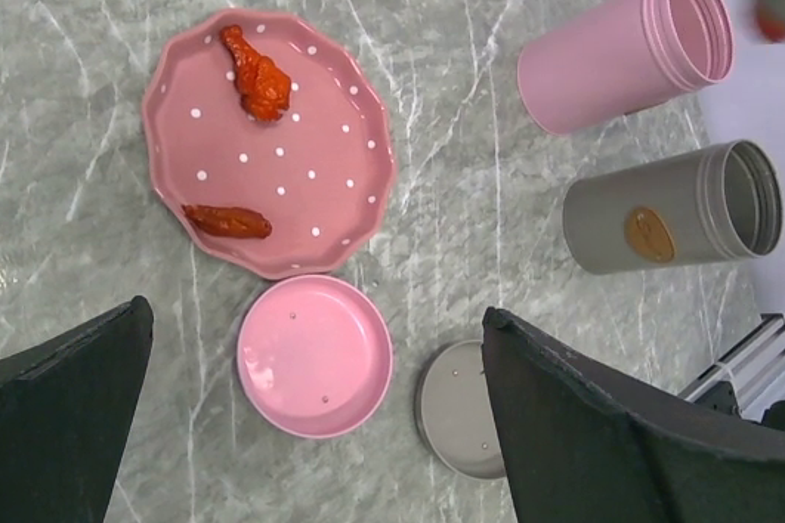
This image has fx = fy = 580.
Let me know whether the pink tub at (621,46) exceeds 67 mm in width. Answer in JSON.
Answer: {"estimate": true}
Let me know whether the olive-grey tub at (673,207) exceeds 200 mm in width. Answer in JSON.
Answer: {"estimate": false}
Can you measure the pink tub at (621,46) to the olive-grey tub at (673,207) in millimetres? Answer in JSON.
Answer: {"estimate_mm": 146}
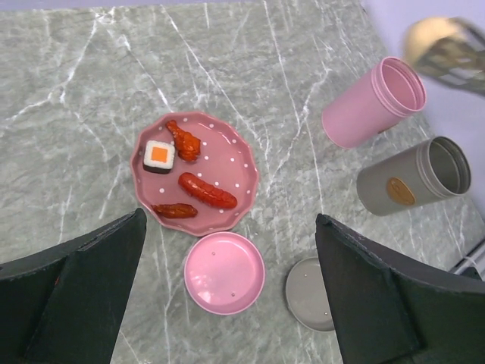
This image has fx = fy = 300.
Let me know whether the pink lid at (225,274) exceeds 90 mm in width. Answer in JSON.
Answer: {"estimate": true}
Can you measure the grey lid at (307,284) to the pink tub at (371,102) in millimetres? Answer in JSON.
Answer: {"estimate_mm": 322}
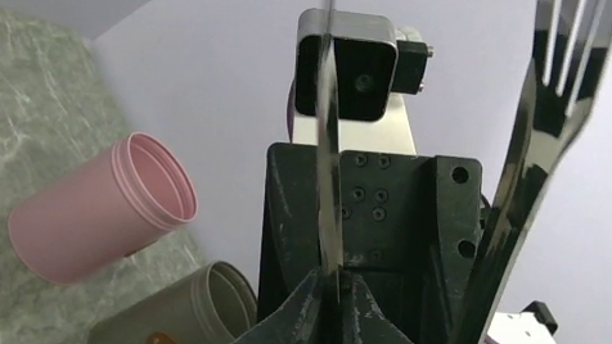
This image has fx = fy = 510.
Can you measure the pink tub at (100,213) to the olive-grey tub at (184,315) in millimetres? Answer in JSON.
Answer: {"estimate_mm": 128}
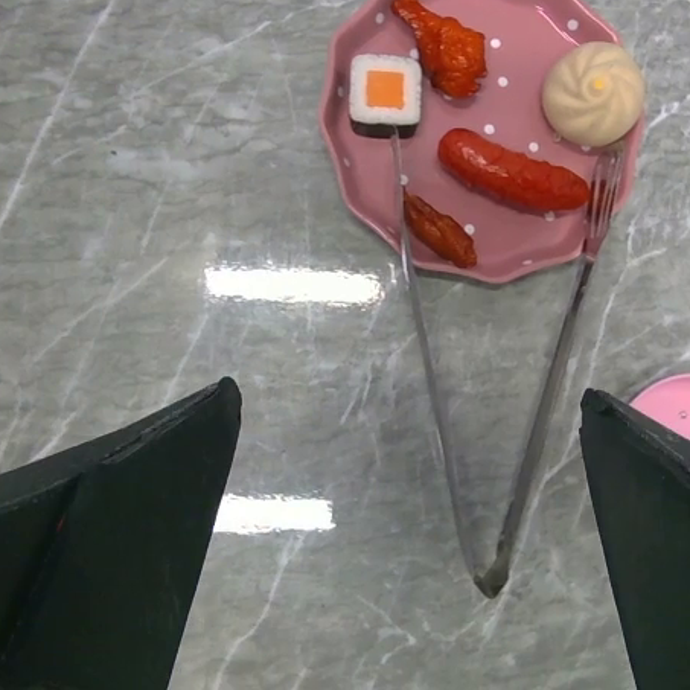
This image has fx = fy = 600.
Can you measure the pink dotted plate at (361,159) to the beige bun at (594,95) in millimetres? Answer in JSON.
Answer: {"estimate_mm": 139}
